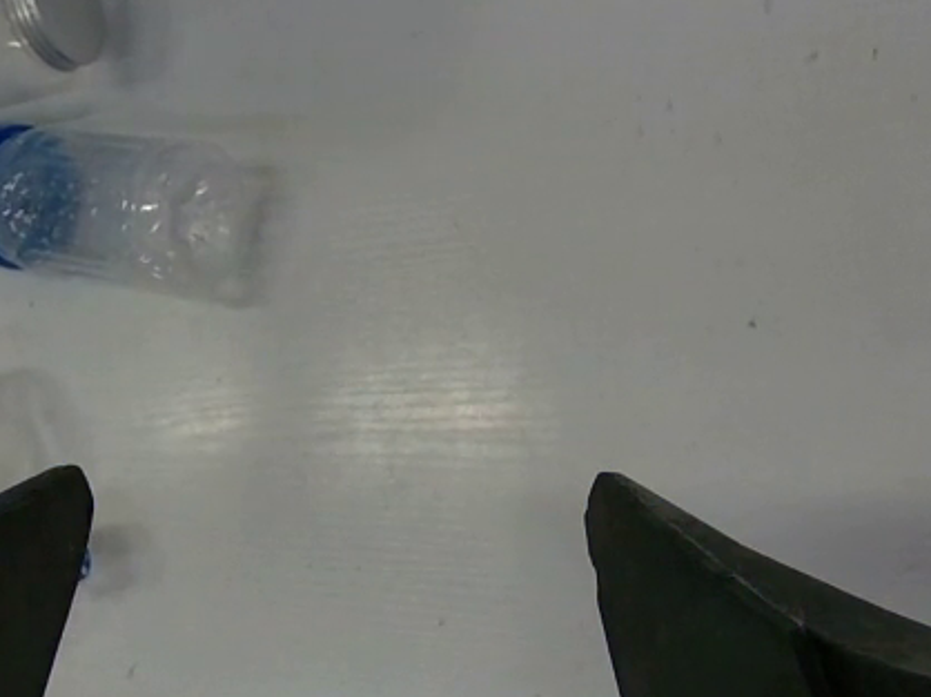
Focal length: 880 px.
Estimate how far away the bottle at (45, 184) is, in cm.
38.8
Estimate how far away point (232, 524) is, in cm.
37.6
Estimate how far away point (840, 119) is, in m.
0.31
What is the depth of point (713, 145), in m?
0.32
